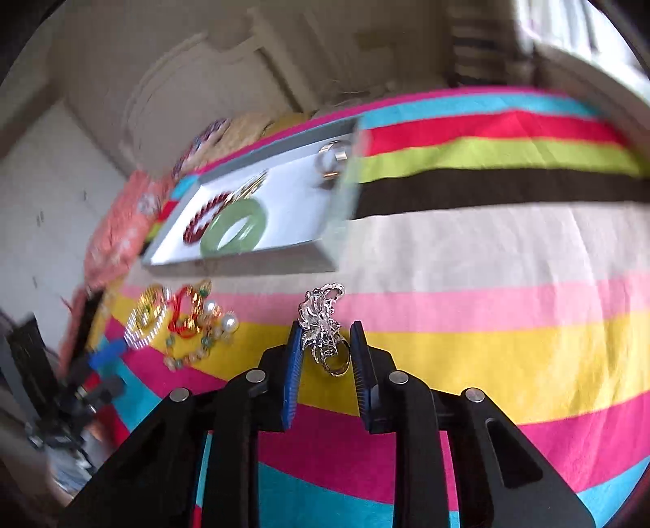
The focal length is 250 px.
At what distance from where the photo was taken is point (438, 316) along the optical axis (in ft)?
0.38

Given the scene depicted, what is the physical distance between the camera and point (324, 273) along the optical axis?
165mm

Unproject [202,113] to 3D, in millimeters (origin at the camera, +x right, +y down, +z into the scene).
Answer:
(-656, -821, 1019)

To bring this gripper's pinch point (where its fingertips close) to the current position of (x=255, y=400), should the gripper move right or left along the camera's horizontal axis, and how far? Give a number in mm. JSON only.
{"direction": "left", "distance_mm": 24}

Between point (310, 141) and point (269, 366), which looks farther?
point (310, 141)

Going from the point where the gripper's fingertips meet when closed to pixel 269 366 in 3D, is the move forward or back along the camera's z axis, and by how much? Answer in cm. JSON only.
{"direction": "back", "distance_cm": 4.3}

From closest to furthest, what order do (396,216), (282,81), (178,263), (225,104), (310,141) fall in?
1. (396,216)
2. (178,263)
3. (310,141)
4. (282,81)
5. (225,104)

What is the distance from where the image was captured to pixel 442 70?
0.65 meters

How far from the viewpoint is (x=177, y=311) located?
21.8 centimetres

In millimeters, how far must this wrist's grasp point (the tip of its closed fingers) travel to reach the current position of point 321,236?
55

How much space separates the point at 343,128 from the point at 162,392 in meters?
0.32

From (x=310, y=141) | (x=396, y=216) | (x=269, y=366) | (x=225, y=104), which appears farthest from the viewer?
(x=225, y=104)

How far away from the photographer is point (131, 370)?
0.694 feet

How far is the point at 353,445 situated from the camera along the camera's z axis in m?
0.10

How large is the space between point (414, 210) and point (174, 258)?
0.30m

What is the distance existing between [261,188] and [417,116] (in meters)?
0.20

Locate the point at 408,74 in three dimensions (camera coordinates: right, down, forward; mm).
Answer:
(319, -755, 718)

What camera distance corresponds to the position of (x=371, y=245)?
0.16 m

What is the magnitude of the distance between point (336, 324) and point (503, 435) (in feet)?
0.33

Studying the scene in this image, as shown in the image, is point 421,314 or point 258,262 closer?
point 421,314

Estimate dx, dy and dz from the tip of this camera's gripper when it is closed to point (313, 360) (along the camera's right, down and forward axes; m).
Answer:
(-0.008, 0.015, 0.003)

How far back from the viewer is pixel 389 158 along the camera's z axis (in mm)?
210

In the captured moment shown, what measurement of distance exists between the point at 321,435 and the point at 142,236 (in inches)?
48.39

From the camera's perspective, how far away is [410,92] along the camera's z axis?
2.039ft

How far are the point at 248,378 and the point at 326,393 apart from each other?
0.06 metres

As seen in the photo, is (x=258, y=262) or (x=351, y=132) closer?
(x=258, y=262)

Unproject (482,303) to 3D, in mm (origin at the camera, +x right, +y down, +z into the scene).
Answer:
(79, 18, 109)
